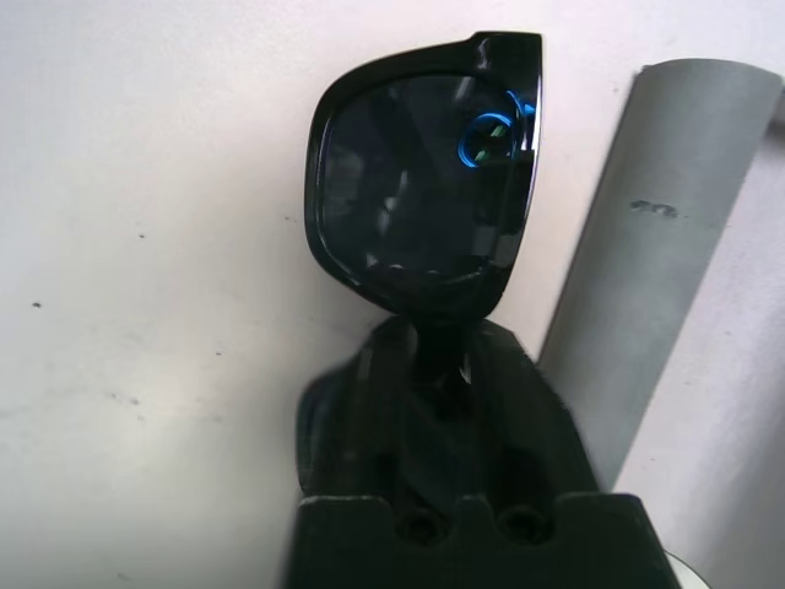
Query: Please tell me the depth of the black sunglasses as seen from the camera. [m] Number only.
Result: 0.112
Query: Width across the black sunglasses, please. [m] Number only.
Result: 0.052
